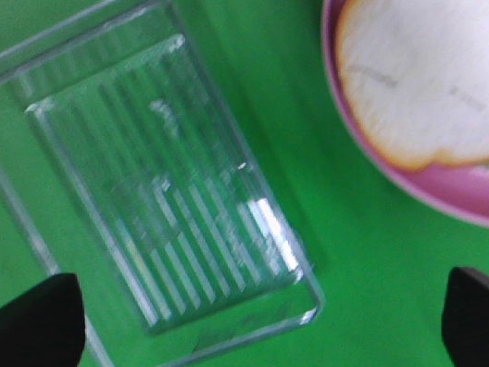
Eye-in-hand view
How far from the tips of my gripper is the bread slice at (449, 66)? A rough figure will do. Around 17 cm
